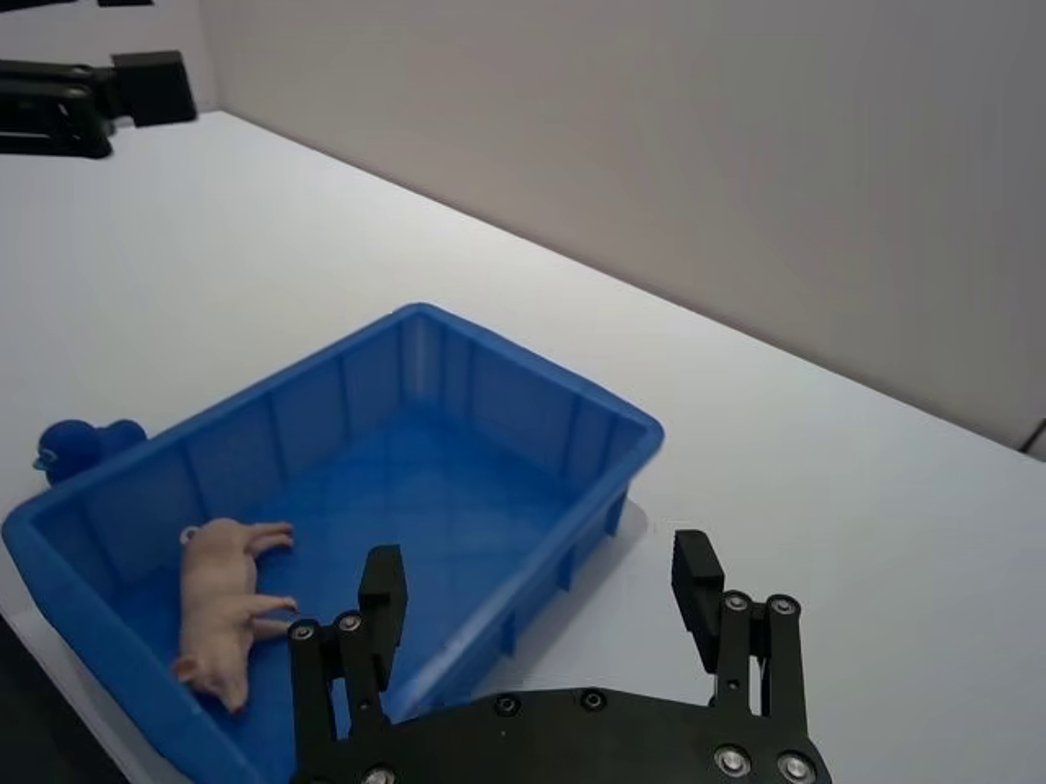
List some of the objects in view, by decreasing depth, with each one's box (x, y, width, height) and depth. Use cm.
- blue plastic bin: [3, 304, 661, 480]; 39.2 cm
- blue rubber duck: [33, 420, 114, 65]; 32.4 cm
- pink toy pig: [172, 518, 125, 196]; 26.9 cm

